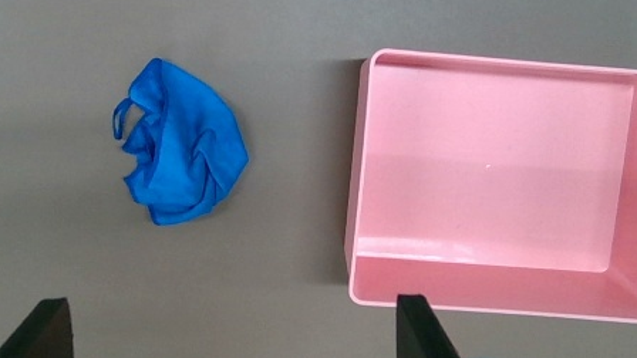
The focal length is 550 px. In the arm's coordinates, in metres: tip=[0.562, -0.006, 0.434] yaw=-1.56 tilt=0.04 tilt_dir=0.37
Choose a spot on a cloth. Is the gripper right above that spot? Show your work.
Cloth: at (186, 145)
Spot straight below the gripper: (262, 128)
Gap right in the image ≈ -0.079 m
Gap up in the image ≈ -0.014 m
Image right, in the arm's axes = (cos(yaw), sin(yaw)) = (cos(-1.56), sin(-1.56)) = (0.011, -1.000)
Image up, in the arm's axes = (-sin(yaw), cos(yaw)) = (1.000, 0.011)
Move = gap right × image right + gap up × image up = -0.079 × (0.011, -1.000) + (-0.014) × (1.000, 0.011) = (-0.015, 0.079) m
Goal = tip + move = (0.562, -0.006) + (-0.015, 0.079) = (0.547, 0.073) m
Length of the move = √((-0.015)² + 0.079²) = 0.080 m
Lined up (within 0.02 m)? 0.080 ≥ 0.02, so no
